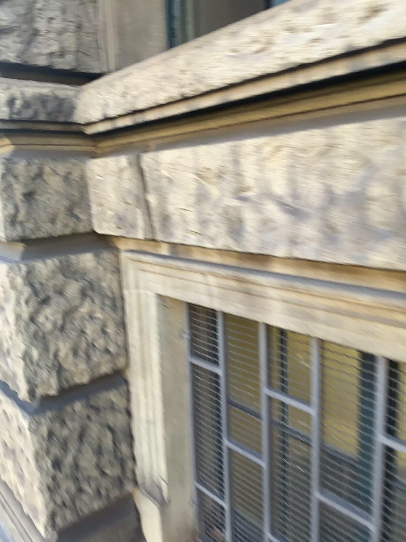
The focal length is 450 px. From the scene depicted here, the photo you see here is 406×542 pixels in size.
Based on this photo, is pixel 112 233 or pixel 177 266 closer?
pixel 177 266

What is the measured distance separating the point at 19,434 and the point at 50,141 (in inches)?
41.7

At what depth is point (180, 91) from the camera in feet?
3.44

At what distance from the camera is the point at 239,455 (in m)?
1.46

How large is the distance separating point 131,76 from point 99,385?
3.47ft

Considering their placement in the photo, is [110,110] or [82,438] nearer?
[110,110]

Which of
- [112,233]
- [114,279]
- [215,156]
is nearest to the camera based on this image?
[215,156]

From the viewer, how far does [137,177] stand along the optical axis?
4.26 ft

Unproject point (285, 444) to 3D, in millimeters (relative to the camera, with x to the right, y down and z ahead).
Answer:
(245, 527, 1321)

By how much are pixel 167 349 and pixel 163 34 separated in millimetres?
1092

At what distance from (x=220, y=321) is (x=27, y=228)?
2.16ft

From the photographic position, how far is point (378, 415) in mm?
1028

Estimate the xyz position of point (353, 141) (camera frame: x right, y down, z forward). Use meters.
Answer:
(0.26, -0.21, 0.77)

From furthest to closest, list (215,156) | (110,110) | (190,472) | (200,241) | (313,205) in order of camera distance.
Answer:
(190,472) → (110,110) → (200,241) → (215,156) → (313,205)

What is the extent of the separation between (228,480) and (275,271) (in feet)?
2.86

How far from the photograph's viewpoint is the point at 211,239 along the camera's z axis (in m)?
1.08

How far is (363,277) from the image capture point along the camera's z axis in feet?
2.86

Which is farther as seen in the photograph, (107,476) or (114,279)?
(107,476)

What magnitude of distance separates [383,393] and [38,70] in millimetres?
1329

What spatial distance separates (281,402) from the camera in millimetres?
1310

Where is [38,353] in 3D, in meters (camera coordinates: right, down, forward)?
(-0.53, 0.29, 1.45)

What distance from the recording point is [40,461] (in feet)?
4.95

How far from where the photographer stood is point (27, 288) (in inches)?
55.2
